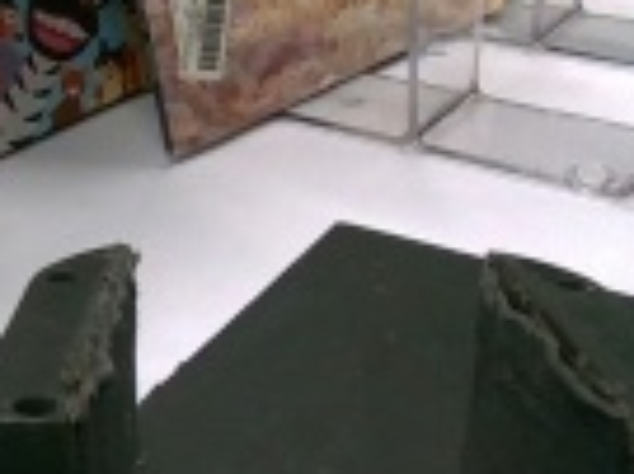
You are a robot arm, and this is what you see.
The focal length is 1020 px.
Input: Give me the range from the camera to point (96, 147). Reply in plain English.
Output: Its depth is about 387 mm.
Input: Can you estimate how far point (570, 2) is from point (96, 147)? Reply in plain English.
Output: Just about 213 mm.
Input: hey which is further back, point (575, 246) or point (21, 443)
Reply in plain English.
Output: It's point (575, 246).
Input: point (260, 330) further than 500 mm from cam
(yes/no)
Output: no
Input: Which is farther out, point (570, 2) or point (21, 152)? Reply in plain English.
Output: Probably point (570, 2).
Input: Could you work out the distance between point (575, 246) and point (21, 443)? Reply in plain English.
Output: Around 260 mm.
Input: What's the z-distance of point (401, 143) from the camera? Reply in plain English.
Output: 373 mm.
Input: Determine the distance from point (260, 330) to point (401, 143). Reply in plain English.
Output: Straight line: 166 mm.
